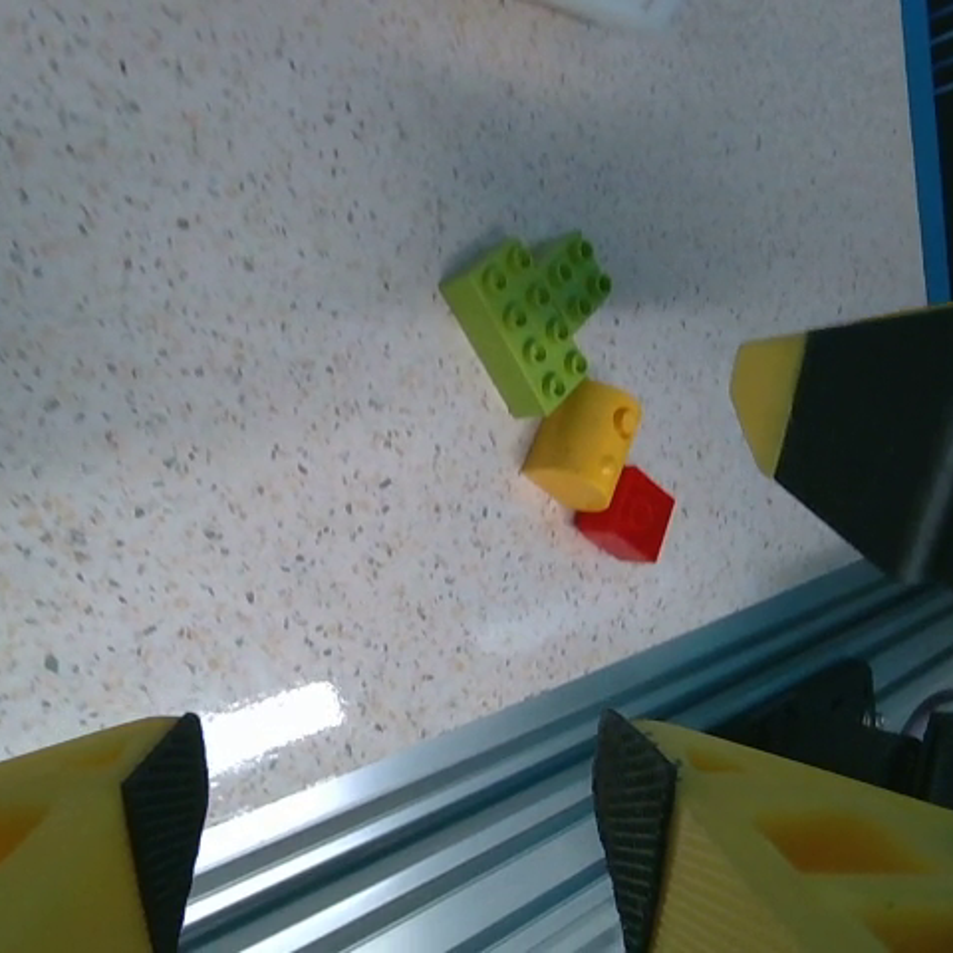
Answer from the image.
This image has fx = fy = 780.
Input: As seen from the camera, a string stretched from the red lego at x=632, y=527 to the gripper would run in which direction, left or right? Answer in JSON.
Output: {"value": "left"}
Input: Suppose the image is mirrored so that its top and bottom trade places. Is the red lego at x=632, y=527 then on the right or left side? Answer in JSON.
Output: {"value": "right"}
